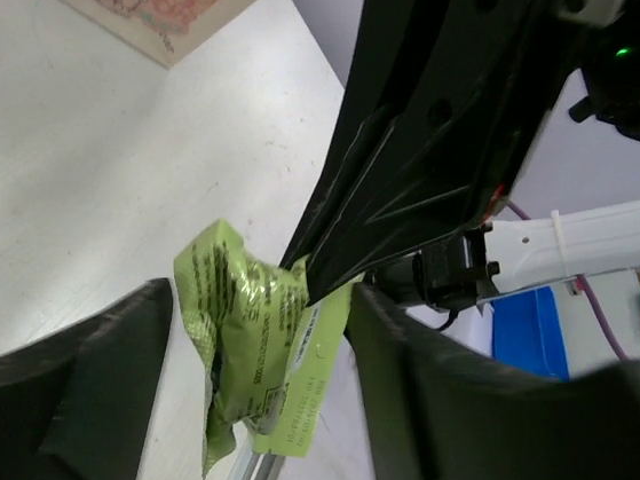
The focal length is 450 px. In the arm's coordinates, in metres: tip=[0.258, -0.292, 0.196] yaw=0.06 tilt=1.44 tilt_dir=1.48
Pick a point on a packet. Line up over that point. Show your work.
Packet: at (244, 316)
Spot straight below the gripper: (259, 291)
Gap right in the image ≈ -0.010 m
Gap up in the image ≈ -0.012 m
Image right, in the arm's axes = (cos(yaw), sin(yaw)) = (cos(0.06), sin(0.06)) = (0.998, 0.060)
Image up, in the arm's axes = (-sin(yaw), cos(yaw)) = (-0.060, 0.998)
Move = gap right * image right + gap up * image up = -0.010 * (0.998, 0.060) + (-0.012) * (-0.060, 0.998) = (-0.009, -0.013) m
Target = tip + move = (0.258, -0.292) + (-0.009, -0.013) = (0.249, -0.305) m
Distance to move = sqrt((-0.009)^2 + (-0.013)^2) = 0.016 m
Lined up before the move (within 0.02 m)? 0.016 < 0.02, so yes
